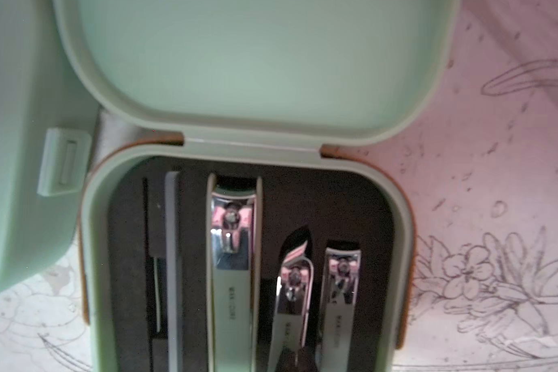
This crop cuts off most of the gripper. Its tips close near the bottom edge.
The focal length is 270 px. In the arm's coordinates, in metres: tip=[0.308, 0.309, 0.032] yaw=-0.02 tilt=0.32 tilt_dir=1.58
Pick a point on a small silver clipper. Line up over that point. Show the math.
Small silver clipper: at (294, 277)
Going straight down, the gripper lands at: (297, 355)
Error right in the image ≈ -0.002 m
Error up in the image ≈ 0.028 m
Image right, in the arm's axes = (cos(yaw), sin(yaw)) = (cos(-0.02), sin(-0.02)) = (1.000, -0.020)
Image up, in the arm's axes = (-sin(yaw), cos(yaw)) = (0.020, 1.000)
Move = error right × image right + error up × image up = -0.002 × (1.000, -0.020) + 0.028 × (0.020, 1.000) = (-0.001, 0.028) m
Target = tip + move = (0.308, 0.309) + (-0.001, 0.028) = (0.307, 0.337) m
Distance to move = √((-0.001)² + 0.028²) = 0.028 m
Lined up before moving (within 0.02 m)? 0.028 ≥ 0.02, so no
